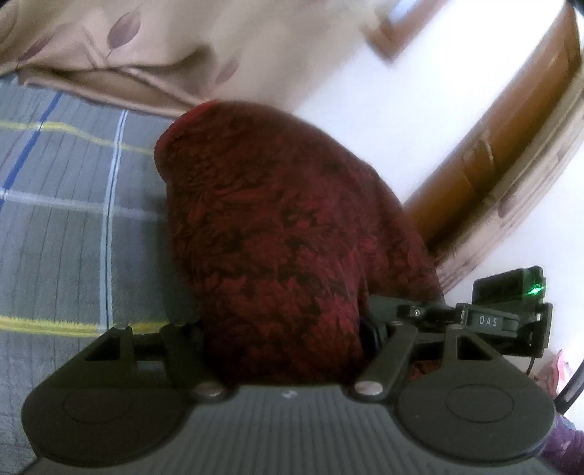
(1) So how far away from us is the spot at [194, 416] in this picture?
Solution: Maybe 4.7 cm.
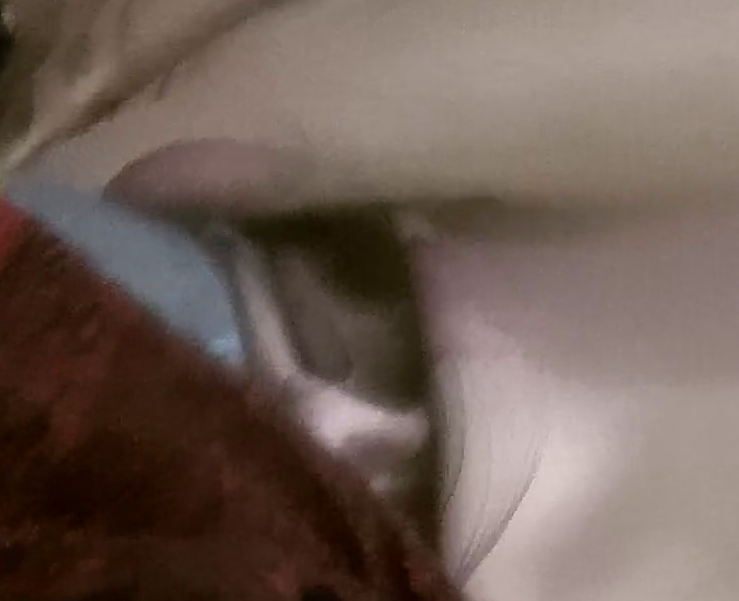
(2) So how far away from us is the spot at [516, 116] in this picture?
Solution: Maybe 27.7 cm.
